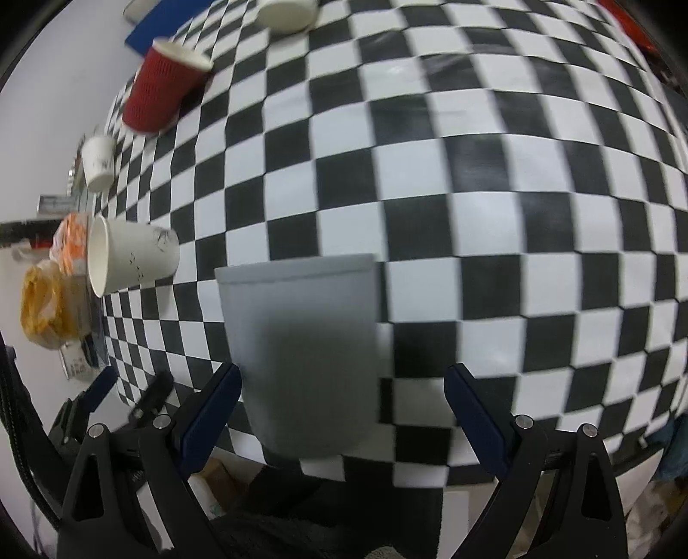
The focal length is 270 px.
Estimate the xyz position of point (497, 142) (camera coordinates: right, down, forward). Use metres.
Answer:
(0.092, -0.089, 0.120)

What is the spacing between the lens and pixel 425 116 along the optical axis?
0.435 ft

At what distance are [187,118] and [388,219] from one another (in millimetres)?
242

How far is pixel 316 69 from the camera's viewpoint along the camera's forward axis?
0.149m

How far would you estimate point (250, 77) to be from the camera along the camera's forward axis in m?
0.169

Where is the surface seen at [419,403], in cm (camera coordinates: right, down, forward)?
(5.0, 7.3, 15.8)

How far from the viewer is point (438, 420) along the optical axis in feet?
0.508

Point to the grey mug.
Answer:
[305,352]

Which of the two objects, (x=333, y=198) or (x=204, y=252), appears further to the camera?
(x=204, y=252)

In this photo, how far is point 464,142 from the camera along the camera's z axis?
0.128 meters

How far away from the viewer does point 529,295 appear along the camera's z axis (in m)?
0.127

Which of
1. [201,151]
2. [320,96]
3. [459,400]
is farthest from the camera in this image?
[201,151]

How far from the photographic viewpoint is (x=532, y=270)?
12.5 centimetres

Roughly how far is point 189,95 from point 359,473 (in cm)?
41.2

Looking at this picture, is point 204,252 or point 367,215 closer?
point 367,215

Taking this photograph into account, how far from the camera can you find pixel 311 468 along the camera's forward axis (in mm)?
196

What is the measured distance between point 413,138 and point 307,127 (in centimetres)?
7.4

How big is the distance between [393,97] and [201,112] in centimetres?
19.0
